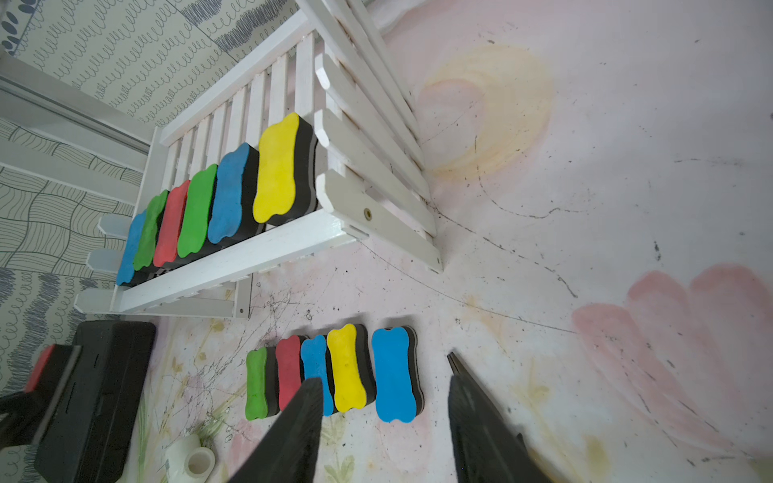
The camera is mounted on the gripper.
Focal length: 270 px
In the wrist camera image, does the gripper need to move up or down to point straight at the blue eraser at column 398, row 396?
Down
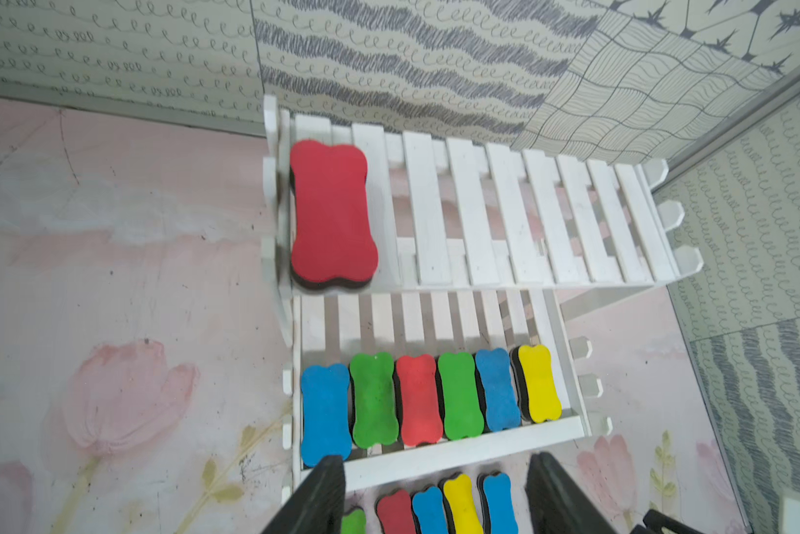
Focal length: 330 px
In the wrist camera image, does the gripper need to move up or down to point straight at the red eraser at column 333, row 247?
Up
